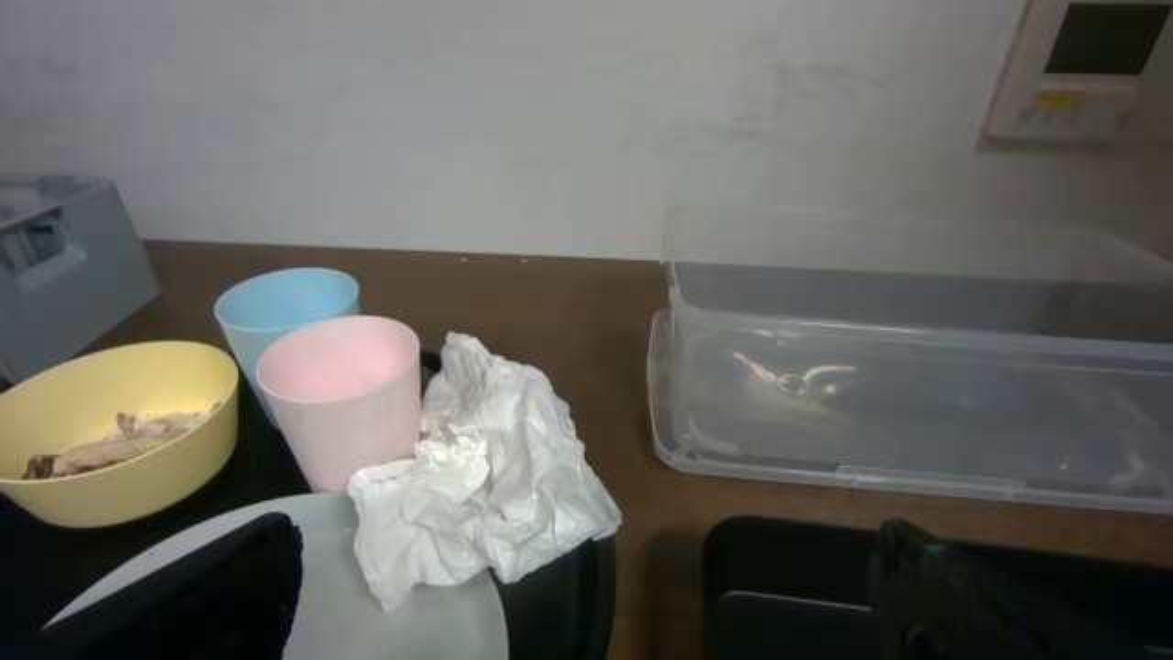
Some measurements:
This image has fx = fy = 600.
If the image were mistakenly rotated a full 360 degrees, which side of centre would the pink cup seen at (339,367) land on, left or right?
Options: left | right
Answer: left
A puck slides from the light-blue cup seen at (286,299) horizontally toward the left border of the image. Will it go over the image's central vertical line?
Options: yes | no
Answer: no
